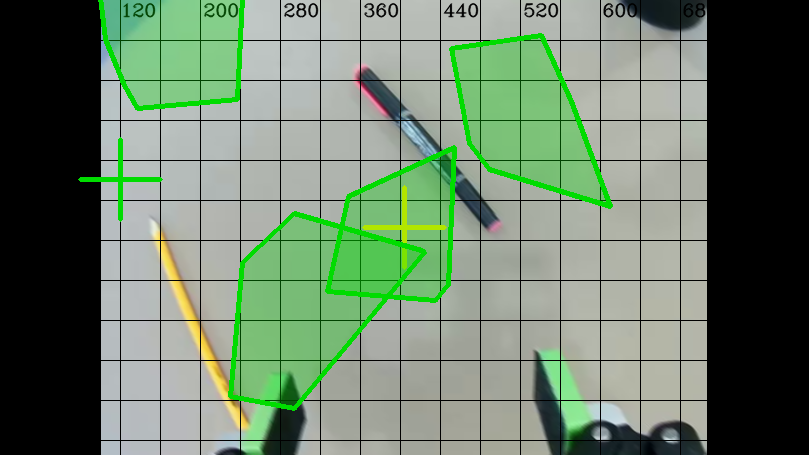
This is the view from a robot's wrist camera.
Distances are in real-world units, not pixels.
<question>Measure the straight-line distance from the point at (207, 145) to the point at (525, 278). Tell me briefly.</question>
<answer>Looks like 23.6 cm.</answer>
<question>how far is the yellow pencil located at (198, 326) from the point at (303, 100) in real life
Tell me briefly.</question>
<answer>About 16.9 cm, straight-line.</answer>
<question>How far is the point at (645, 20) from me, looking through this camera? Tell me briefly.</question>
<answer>Looks like 24.9 cm.</answer>
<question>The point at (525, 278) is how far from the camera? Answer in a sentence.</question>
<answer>It's 24.0 cm away.</answer>
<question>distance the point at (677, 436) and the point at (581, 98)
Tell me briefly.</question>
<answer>approx 21.8 cm</answer>
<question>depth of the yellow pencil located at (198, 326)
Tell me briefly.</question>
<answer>Maybe 26.7 cm.</answer>
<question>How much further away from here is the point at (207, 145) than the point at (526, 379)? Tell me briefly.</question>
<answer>Just about 5.9 cm.</answer>
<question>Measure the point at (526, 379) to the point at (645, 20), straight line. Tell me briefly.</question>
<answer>approx 25.6 cm</answer>
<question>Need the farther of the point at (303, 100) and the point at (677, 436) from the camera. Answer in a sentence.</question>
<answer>It's the point at (303, 100).</answer>
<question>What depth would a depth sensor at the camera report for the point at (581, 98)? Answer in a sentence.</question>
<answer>It's roughly 25.0 cm from the lens.</answer>
